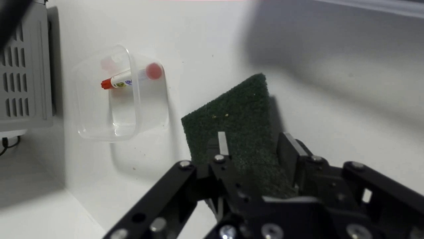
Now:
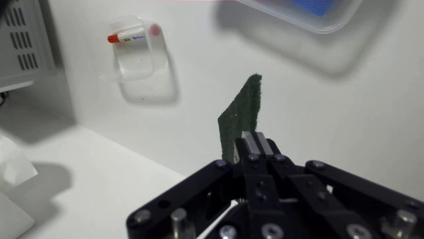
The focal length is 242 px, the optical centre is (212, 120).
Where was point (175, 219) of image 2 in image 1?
on the gripper
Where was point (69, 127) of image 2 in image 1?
[57, 191]
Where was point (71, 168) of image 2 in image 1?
out of view
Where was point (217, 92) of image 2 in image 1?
hidden
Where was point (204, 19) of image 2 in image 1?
[224, 52]
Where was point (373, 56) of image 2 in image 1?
out of view
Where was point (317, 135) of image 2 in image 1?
out of view
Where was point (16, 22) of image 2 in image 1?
[14, 62]
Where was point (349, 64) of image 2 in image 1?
out of view
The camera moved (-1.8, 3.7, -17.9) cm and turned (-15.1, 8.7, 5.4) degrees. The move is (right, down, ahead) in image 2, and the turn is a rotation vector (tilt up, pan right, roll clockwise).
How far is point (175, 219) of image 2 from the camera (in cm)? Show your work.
In image 1: it moves with the camera, so can't triangulate
Depth by eye ≈ 8.6 cm
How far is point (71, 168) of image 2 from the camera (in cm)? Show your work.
In image 1: out of view, so can't triangulate
Depth by eye ≈ 56.8 cm
